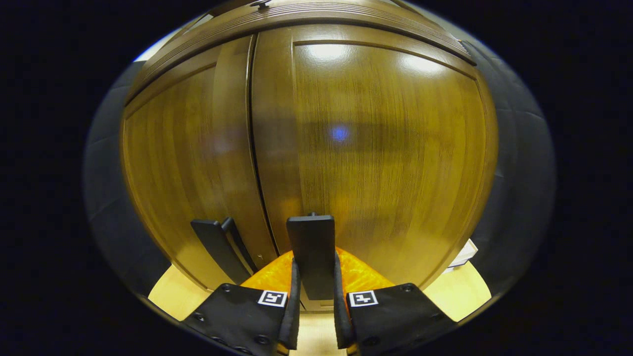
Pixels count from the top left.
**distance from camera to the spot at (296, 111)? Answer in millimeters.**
97 mm

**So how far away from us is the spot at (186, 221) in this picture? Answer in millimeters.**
127 mm

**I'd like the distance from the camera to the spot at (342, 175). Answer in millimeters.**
113 mm

